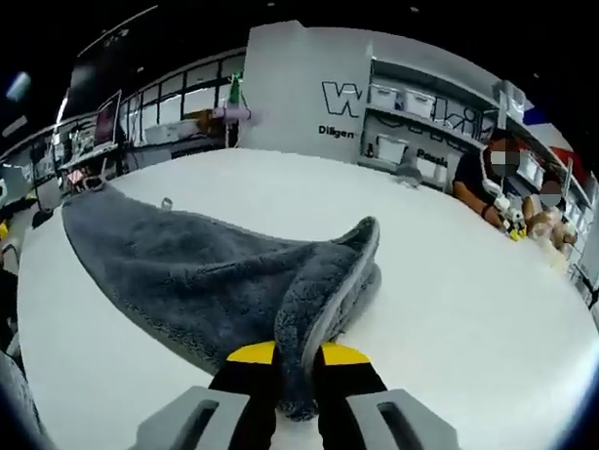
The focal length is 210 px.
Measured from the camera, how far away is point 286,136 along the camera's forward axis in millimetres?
2479

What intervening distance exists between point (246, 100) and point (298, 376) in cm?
294.4

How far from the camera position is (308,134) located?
2435 mm

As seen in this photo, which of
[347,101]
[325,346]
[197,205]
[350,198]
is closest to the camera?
[325,346]

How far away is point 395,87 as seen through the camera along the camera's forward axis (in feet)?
4.980

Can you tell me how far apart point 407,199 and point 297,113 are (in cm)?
231.2

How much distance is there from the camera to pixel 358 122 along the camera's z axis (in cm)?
222.9

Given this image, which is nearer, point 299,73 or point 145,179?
point 145,179

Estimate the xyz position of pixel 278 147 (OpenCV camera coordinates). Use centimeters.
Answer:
(-27.0, -101.3, 254.5)

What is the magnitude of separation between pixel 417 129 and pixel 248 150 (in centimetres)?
201.5

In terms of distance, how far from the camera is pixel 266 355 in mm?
81

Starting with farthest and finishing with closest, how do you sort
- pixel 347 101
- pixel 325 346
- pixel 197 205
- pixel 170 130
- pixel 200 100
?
1. pixel 200 100
2. pixel 347 101
3. pixel 170 130
4. pixel 197 205
5. pixel 325 346

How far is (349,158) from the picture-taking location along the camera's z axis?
94.38 inches

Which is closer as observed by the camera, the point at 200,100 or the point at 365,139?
the point at 365,139

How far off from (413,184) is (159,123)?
550.1 centimetres

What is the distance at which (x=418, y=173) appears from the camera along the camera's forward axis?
0.685 m

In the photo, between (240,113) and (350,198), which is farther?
(240,113)

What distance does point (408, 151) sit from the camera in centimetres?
203.6

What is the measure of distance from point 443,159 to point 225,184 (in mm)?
2509

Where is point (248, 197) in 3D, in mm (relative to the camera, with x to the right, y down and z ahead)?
(-96, -53, 378)

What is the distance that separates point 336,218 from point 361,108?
2405mm

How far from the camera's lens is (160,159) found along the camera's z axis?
1.874m

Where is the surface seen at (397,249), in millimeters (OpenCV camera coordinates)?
(135, 32, 259)
